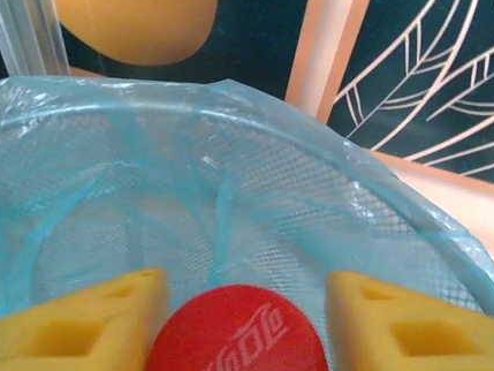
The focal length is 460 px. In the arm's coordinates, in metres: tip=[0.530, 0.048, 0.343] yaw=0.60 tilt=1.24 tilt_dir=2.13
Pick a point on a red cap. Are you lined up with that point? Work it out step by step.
Red cap: pixel (238, 342)
Going straight down, the gripper lands at: (245, 291)
Error right in the picture ≈ -0.002 m
Error up in the picture ≈ -0.014 m
Picture right, in the arm's axes = (cos(yaw), sin(yaw)) = (cos(0.60), sin(0.60)) = (0.825, 0.565)
Picture up, in the arm's axes = (-sin(yaw), cos(yaw)) = (-0.565, 0.825)
Move = error right × picture right + error up × picture up = -0.002 × (0.825, 0.565) + (-0.014) × (-0.565, 0.825) = (0.006, -0.013) m
Target = tip + move = (0.530, 0.048) + (0.006, -0.013) = (0.536, 0.035) m
Distance to move = √(0.006² + (-0.013)²) = 0.014 m
Lined up (within 0.02 m)? 0.014 < 0.02, so yes
